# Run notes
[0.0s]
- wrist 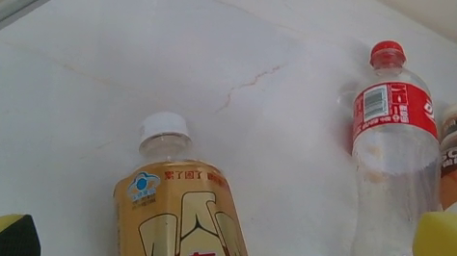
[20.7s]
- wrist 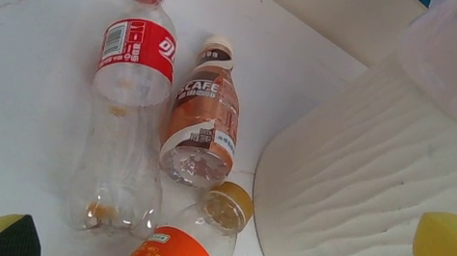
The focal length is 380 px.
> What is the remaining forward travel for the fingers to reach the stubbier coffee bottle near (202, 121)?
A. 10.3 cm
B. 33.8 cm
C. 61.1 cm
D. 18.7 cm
D. 18.7 cm
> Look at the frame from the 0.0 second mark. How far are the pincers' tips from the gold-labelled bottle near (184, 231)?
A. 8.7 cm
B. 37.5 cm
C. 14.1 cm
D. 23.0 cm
A. 8.7 cm
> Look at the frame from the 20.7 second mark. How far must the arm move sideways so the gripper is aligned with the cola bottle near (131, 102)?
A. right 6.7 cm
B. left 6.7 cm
B. left 6.7 cm
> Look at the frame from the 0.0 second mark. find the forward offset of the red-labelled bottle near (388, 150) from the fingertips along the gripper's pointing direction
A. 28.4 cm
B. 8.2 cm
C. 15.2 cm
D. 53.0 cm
C. 15.2 cm
